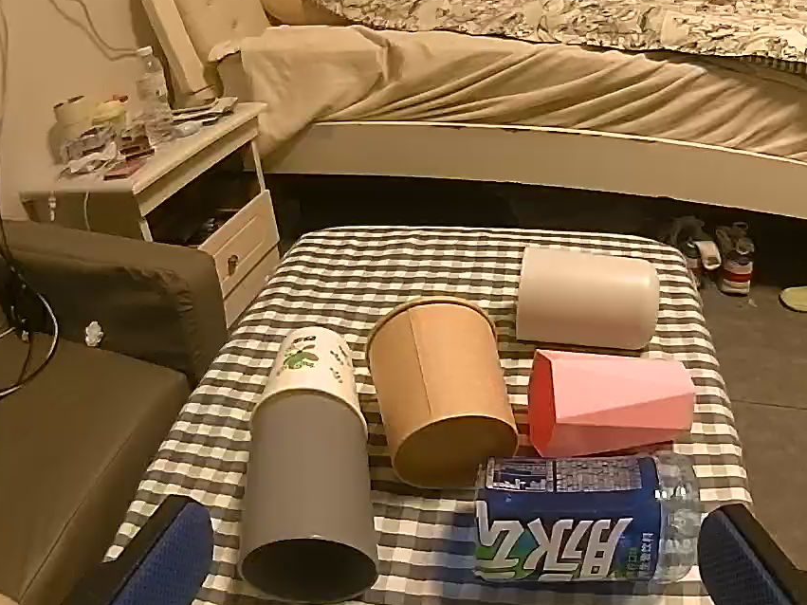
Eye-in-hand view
If the blue bottle @ (586, 521) stays put and the brown paper cup @ (440, 389) is nudged so they touch, which way is the brown paper cup @ (440, 389) nudged, left or right, as the camera sees it?
Right.
To drag the brown paper cup @ (440, 389) away from the whole pink cup @ (609, 405), should I pull it rightward in the picture?
No.
Suppose a radar at the camera lens pinged once. Would the echo off the white cup @ (586, 300) arrive before the echo off the blue bottle @ (586, 521)?
No.
Suppose a caption reads 'the gray cup @ (306, 485) appears on the right side of the white cup @ (586, 300)'. Is the caption in error?
Yes.
If a lamp at the camera lit two equally pale objects, which would get less light, the blue bottle @ (586, 521) or the white cup @ (586, 300)?
The white cup.
If this image were projected onto a thin screen and watched from in front of the screen, would the blue bottle @ (586, 521) appear to the left or right of the gray cup @ (306, 485)?
Right.
